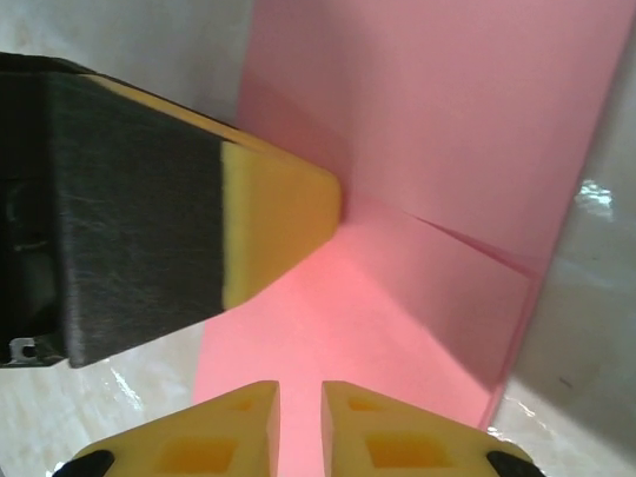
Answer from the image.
The surface at column 165, row 369 is how far from the camera?
A. 17.3 centimetres
B. 26.3 centimetres
Answer:
A. 17.3 centimetres
In this picture, how far from the camera is the surface at column 385, row 88?
A. 7.4 centimetres
B. 16.2 centimetres
C. 5.0 centimetres
D. 11.0 centimetres
Answer:
D. 11.0 centimetres
From where this photo was taken, how far away is the surface at column 576, row 84?
A. 6.1 centimetres
B. 8.8 centimetres
C. 12.8 centimetres
D. 18.5 centimetres
Answer:
B. 8.8 centimetres
Can you tell me whether the surface at column 46, row 359 or the surface at column 257, row 46 is closer to the camera?
A. the surface at column 46, row 359
B. the surface at column 257, row 46
Answer:
A. the surface at column 46, row 359
